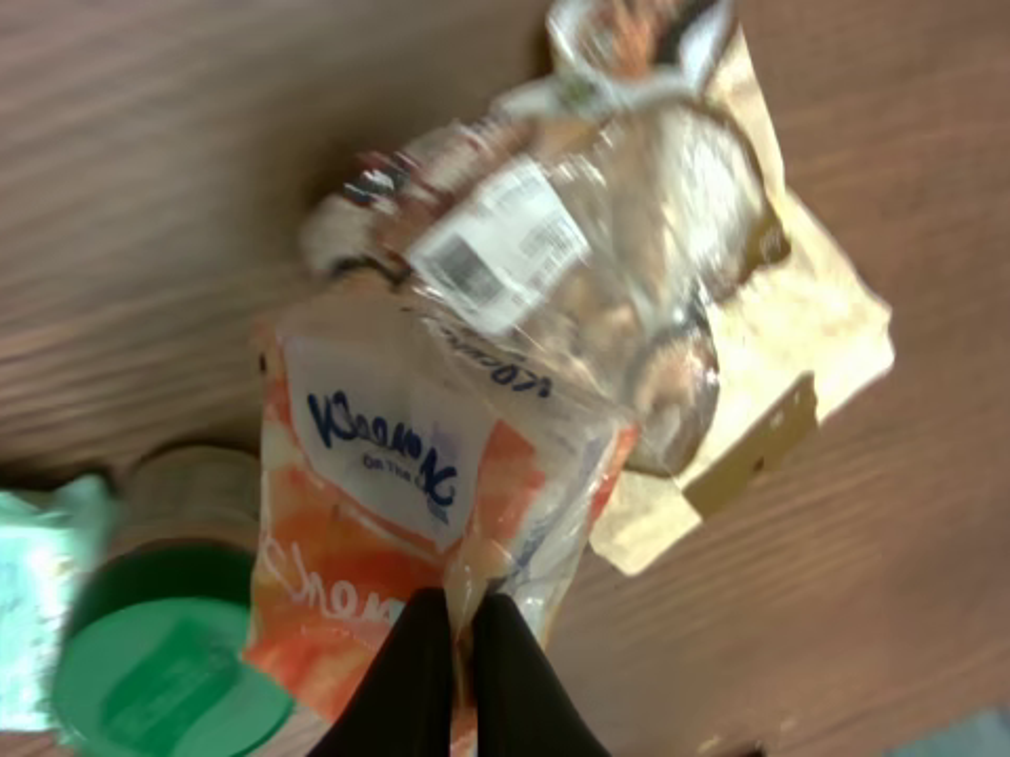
Seen from the camera, the white label @ (493, 255) lies at a depth of 20.7 cm.
To grasp the white label @ (493, 255), the gripper must open about 4.7 cm.
